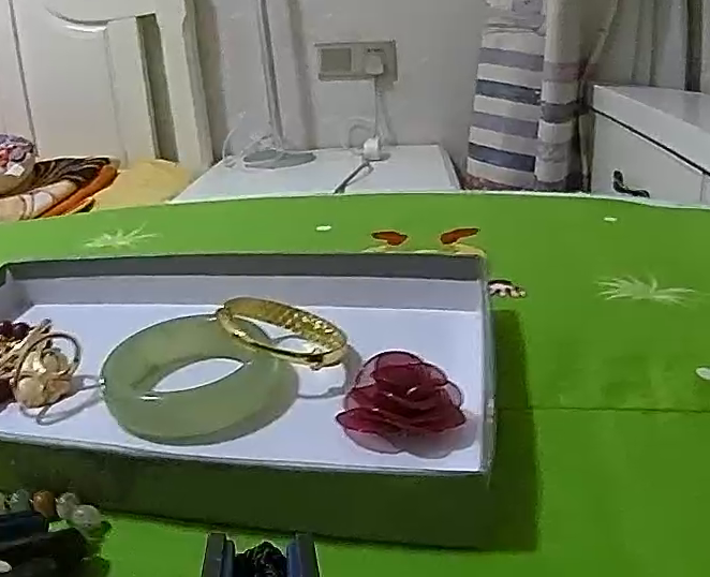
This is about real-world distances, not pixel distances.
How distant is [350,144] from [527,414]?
4.260 ft

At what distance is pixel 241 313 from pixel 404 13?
125.5 cm

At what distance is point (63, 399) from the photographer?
285mm

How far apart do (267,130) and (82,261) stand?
3.858 feet

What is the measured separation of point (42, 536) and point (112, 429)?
0.291 feet

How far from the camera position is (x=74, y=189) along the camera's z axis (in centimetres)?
127.5

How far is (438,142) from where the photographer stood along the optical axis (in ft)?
4.883

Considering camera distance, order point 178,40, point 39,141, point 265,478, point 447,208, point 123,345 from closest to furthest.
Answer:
point 265,478 → point 123,345 → point 447,208 → point 178,40 → point 39,141

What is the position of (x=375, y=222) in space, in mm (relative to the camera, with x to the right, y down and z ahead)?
(16, -49, 495)

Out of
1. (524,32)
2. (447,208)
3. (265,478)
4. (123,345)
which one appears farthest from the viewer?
(524,32)

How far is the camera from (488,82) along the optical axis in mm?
1156

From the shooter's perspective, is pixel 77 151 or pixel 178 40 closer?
pixel 178 40

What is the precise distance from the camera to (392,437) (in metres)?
0.250

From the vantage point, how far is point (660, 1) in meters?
0.869

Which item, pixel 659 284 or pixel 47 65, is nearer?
pixel 659 284

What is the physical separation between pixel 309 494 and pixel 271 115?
1377 millimetres

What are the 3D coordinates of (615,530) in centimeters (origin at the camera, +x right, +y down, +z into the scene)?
(9.0, 7.7, 20.1)

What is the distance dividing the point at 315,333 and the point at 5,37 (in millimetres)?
1511

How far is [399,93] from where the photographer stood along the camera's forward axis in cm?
145.2

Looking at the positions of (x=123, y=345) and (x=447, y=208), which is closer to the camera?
(x=123, y=345)

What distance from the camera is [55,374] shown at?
0.943 feet

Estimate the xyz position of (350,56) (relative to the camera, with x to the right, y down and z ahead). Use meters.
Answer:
(0.001, -0.522, 1.428)

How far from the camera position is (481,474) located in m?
0.185
